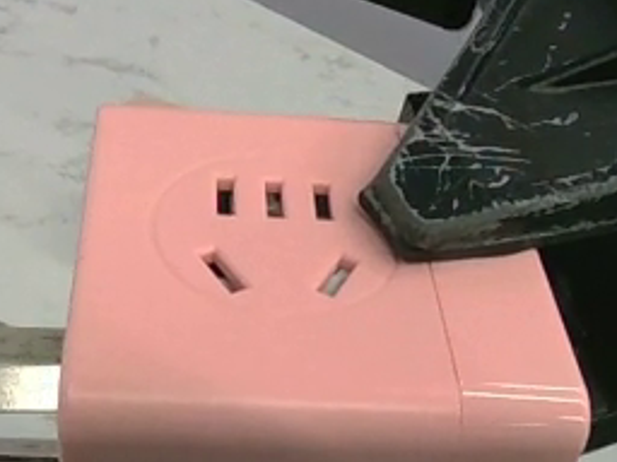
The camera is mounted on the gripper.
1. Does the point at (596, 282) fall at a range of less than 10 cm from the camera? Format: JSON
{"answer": false}
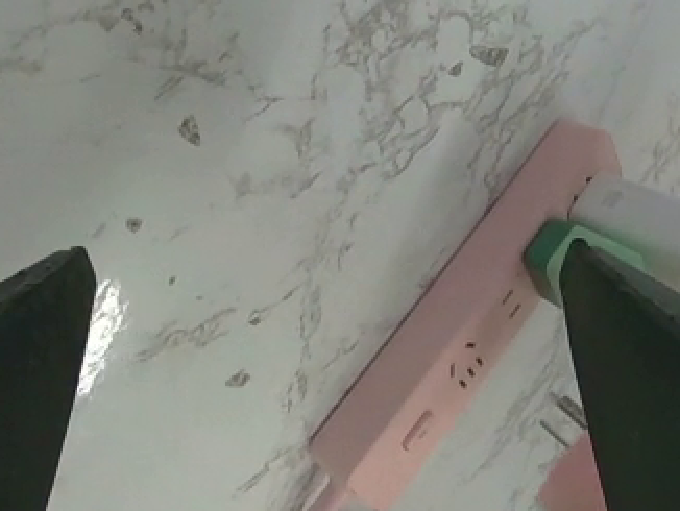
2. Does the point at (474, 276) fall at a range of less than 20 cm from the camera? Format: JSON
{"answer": false}
